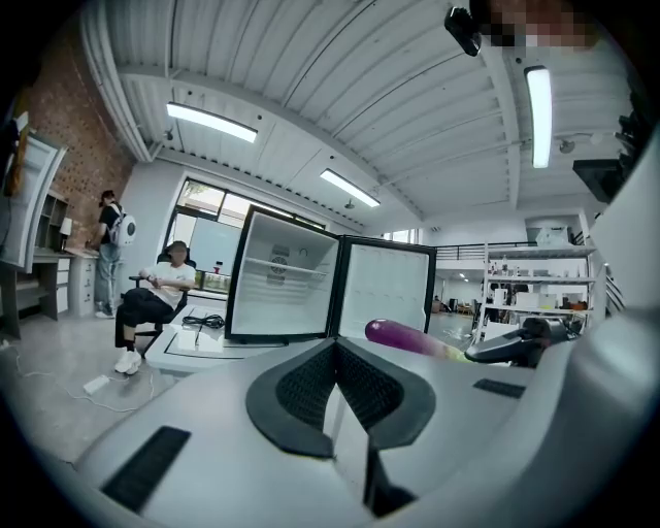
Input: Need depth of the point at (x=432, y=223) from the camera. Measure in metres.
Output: 3.029 metres
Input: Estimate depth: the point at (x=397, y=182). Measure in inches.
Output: 93.5 inches
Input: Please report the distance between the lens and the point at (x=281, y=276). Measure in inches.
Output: 28.8 inches
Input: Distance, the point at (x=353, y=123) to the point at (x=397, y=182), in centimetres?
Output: 130.1 centimetres
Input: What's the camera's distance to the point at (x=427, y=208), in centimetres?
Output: 294.8 centimetres
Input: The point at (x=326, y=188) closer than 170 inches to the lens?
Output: yes
